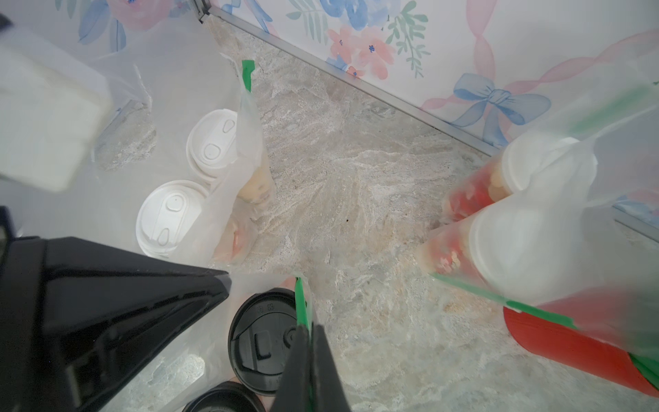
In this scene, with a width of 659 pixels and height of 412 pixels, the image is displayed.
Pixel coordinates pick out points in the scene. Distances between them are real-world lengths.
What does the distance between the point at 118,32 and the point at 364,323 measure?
0.72 metres

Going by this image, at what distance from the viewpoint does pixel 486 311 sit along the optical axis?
38.7 cm

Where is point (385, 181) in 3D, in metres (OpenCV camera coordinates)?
(0.137, -0.044, 0.447)

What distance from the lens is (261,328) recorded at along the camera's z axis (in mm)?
226

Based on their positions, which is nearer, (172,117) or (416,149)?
(172,117)

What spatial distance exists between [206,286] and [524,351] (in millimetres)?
500

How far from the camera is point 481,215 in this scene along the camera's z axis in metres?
0.26

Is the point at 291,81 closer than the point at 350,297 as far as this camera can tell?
No

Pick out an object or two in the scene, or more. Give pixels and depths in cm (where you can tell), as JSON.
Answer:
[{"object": "green straw", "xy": [300, 302]}, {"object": "black-lid cup", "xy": [262, 342], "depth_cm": 22.3}]

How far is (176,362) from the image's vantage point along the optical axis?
374 mm

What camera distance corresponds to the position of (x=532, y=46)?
32.4 cm

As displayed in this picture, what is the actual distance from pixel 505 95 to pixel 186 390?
2.241ft

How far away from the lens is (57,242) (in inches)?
3.59

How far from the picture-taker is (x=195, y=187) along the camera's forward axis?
26.3 cm

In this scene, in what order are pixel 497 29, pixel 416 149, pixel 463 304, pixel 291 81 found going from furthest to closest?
pixel 291 81, pixel 416 149, pixel 463 304, pixel 497 29

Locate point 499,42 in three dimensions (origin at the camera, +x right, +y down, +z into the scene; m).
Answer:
(0.273, -0.224, 0.339)

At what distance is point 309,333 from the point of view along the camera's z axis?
8.5 cm

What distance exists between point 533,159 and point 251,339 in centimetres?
35.7
